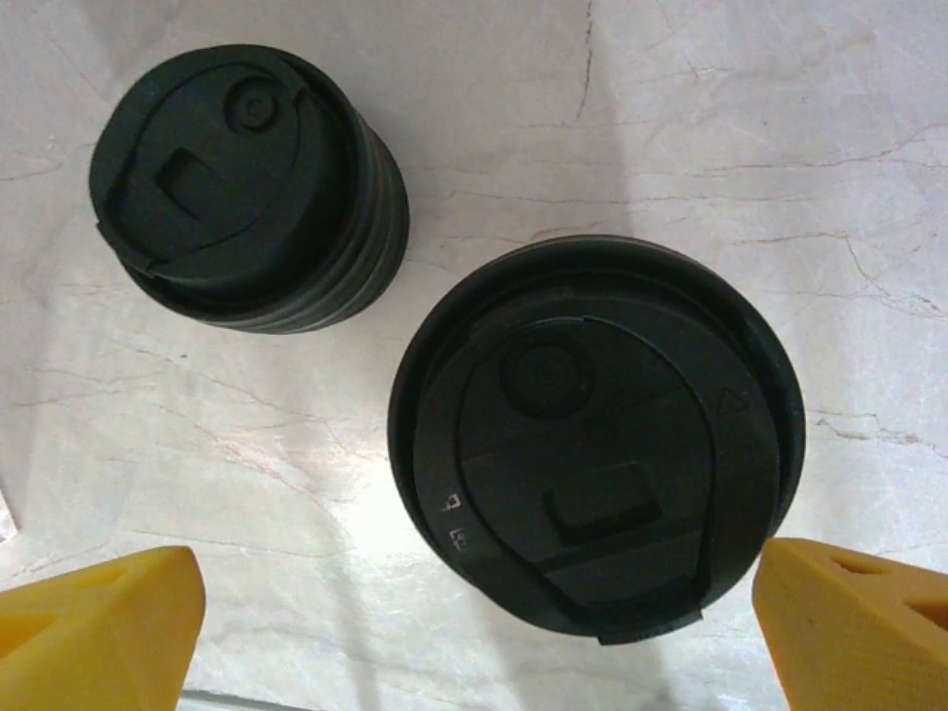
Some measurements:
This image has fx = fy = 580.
<question>Robot self-check: advance 89mm in gripper direction; still short of the takeout coffee at (x=593, y=445)? Yes or no?</question>
<answer>No</answer>
<question>Is the tool tip left of the takeout coffee at (x=593, y=445)? Yes or no?</question>
<answer>Yes</answer>
